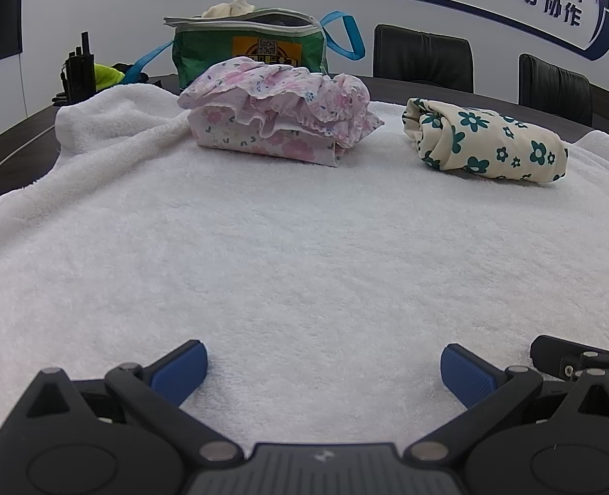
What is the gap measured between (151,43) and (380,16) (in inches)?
62.11

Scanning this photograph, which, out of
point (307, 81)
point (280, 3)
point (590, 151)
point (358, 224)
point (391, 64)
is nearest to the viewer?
point (358, 224)

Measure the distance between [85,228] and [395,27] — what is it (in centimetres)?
160.9

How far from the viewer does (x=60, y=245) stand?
0.681 feet

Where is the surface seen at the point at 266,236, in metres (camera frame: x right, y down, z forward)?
(-0.024, -0.007, 0.227)

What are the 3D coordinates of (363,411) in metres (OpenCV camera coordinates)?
(0.022, 0.064, 0.130)

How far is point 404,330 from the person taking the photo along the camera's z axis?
0.546 feet

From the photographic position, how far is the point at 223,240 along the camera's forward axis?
22.1 centimetres

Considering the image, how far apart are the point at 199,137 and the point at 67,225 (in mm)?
164

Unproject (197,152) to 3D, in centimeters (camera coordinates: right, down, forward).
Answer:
(-10.7, -9.4, 34.0)

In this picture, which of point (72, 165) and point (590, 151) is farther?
point (590, 151)

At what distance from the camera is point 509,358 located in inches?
5.91

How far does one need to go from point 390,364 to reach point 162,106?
39.5 centimetres

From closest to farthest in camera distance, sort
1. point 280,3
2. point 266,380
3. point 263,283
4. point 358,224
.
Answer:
point 266,380 < point 263,283 < point 358,224 < point 280,3

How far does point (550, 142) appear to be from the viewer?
1.011 ft

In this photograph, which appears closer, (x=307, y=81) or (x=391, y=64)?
(x=307, y=81)

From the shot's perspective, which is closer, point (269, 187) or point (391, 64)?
point (269, 187)

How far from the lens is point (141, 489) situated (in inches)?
1.70

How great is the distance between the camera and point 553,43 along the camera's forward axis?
201.9 cm

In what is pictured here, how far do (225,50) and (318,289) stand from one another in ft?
1.69

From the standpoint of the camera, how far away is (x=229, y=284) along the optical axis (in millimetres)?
188

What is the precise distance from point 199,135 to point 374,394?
30.0 cm

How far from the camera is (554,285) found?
19.7 centimetres
